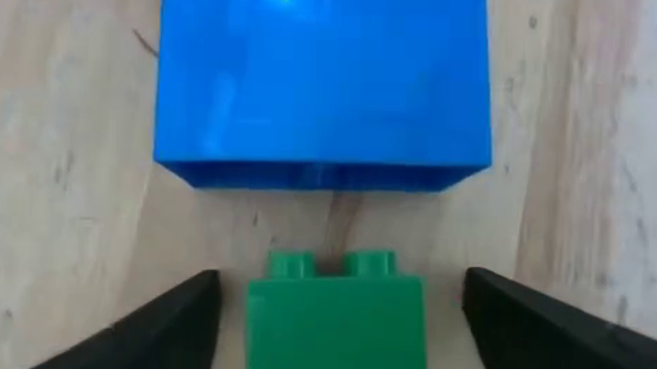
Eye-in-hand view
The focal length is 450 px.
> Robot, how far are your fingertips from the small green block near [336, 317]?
Roughly 0.027 metres.
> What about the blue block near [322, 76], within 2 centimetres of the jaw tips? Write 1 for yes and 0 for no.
0
